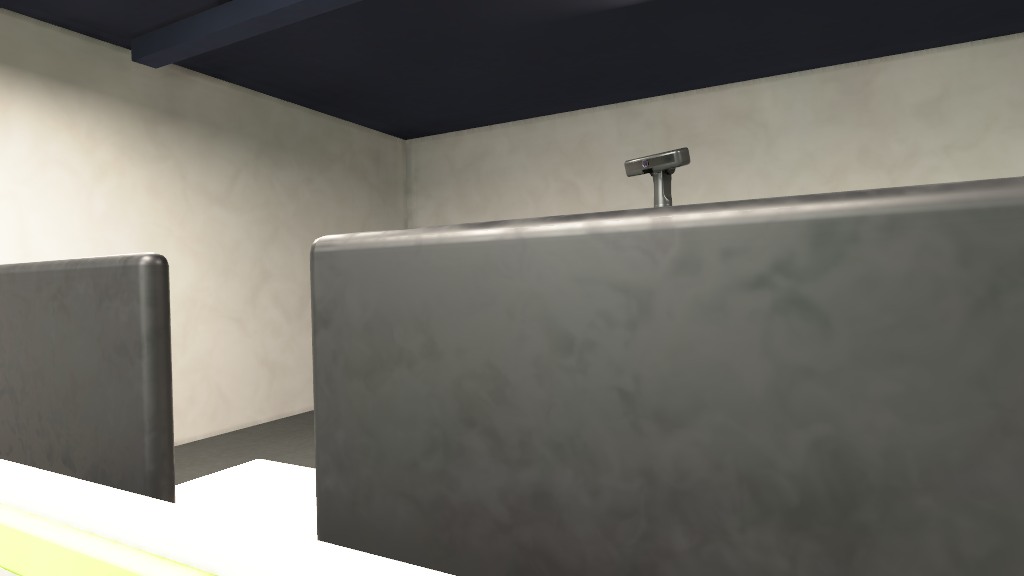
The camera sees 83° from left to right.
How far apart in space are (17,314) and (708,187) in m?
5.726

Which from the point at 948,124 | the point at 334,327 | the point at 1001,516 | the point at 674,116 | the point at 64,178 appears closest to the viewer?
the point at 1001,516

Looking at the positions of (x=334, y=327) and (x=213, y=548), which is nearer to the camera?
(x=213, y=548)

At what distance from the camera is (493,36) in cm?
447.4

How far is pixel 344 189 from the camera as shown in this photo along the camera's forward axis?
658.0 centimetres

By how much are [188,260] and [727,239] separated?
5.421m

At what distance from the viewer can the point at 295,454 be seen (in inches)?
176.58

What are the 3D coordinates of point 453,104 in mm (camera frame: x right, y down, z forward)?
(-616, -1933, 6127)

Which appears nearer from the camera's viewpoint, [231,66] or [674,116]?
[231,66]

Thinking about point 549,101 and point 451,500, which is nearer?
point 451,500

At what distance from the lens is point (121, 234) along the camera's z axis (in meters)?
4.477

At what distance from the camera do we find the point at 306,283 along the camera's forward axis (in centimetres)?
607.1

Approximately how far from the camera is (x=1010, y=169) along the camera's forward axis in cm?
469.2

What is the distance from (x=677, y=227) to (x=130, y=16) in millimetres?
4903

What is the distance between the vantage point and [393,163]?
7.343m

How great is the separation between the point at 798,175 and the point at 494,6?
3251 mm

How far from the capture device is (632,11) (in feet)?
13.505

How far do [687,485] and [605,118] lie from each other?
20.641ft

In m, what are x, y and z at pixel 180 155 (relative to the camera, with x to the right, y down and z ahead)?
(-2.793, -1.116, 4.901)

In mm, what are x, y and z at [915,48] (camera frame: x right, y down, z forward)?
(3410, -2024, 4916)

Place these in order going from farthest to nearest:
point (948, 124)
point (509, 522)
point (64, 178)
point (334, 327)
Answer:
point (948, 124) > point (64, 178) > point (334, 327) > point (509, 522)

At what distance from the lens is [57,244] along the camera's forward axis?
410.1 centimetres

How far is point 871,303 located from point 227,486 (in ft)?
5.159
